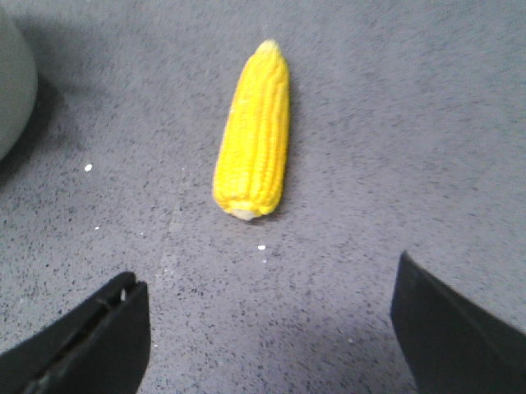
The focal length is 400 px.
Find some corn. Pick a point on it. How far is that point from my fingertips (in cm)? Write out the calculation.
Where the fingertips would meet: at (270, 298), depth ≈ 11.7 cm
Corn: at (249, 172), depth ≈ 28.8 cm
Ahead = object depth - fingertip depth = 28.8 - 11.7 = 17.1 cm
Right of the fingertips ≈ -1.1 cm
Down from the fingertips ≈ -4.2 cm
Distance = √(ahead² + right² + down²) = √(17.1² + (-1.1)² + (-4.2)²) = 17.6 cm
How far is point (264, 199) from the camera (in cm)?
28.8
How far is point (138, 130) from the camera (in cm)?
36.7
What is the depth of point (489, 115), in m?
0.370
